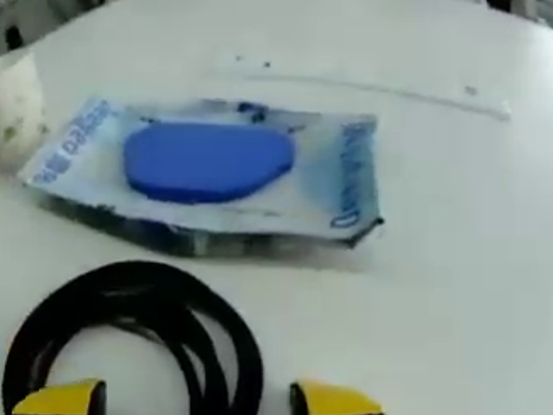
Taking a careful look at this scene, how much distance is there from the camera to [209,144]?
0.680 feet

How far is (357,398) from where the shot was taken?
0.092 metres

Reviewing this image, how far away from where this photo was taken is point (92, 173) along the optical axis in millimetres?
199

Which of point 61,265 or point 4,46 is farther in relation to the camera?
point 4,46

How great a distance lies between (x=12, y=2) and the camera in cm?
286.6

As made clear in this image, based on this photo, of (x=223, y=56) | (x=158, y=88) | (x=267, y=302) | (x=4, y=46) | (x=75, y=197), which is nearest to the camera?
(x=267, y=302)

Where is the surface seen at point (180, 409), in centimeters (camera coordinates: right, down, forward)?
(-3.2, 7.3, 11.2)

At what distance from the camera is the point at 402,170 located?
0.207 meters

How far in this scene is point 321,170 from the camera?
0.193 m

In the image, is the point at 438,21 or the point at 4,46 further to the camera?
the point at 4,46

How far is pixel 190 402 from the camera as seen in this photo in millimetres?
109

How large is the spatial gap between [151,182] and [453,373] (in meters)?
0.170

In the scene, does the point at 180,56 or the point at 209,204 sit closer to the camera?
the point at 209,204

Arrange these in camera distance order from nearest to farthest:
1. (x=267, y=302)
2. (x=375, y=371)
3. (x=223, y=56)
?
(x=375, y=371) < (x=267, y=302) < (x=223, y=56)

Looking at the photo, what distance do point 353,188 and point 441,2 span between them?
67.5cm

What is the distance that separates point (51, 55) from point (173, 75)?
295mm

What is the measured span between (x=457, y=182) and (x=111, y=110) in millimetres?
240

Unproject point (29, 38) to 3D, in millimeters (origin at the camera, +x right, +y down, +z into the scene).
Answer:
(-2755, -2103, 3163)

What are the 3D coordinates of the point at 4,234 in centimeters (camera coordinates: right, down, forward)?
(-16.4, 1.5, 17.3)

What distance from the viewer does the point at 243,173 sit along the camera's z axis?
0.614ft

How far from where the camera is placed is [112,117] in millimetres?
236

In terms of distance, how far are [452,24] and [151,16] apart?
496 millimetres

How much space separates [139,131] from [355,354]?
188mm
